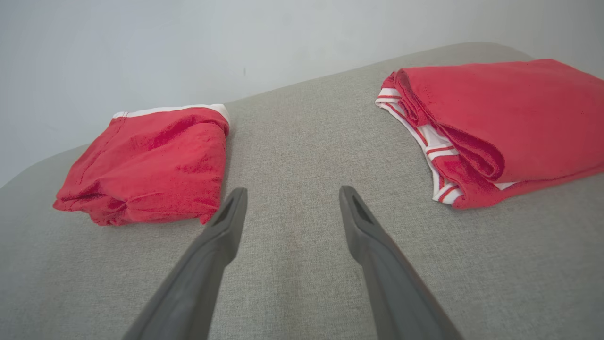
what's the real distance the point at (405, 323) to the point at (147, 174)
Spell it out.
twenty-three centimetres
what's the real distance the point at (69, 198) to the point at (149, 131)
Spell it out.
ten centimetres
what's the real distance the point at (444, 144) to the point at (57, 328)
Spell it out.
thirty-eight centimetres
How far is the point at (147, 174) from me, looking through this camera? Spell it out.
twenty-one centimetres
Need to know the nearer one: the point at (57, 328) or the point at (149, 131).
the point at (57, 328)
